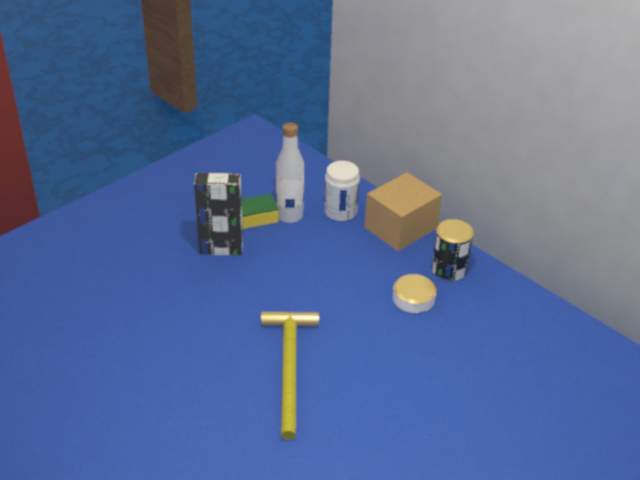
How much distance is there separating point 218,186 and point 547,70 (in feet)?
2.50

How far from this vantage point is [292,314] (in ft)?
5.90

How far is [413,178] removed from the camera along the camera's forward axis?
2.04 metres

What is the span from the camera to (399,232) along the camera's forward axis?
196.0 cm

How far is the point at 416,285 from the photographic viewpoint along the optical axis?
1859 mm

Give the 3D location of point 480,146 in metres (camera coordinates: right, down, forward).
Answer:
(0.391, -0.228, 2.268)

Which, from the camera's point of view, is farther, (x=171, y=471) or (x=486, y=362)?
(x=486, y=362)

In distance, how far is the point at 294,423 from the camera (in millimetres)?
1604

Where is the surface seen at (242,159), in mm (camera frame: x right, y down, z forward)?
(-186, -194, 2239)

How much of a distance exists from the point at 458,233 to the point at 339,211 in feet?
0.97

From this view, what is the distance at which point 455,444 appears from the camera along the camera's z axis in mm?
1603

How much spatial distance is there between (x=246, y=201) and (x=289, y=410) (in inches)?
23.01

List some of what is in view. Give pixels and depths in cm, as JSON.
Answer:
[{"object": "jar", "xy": [341, 191], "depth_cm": 200.6}, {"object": "box", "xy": [402, 211], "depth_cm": 194.5}]

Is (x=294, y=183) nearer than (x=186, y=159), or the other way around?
(x=294, y=183)

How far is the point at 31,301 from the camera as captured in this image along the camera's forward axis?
1846mm

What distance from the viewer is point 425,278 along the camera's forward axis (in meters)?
1.88

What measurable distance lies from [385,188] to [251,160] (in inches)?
15.42

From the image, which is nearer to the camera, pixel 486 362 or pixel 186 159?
pixel 486 362
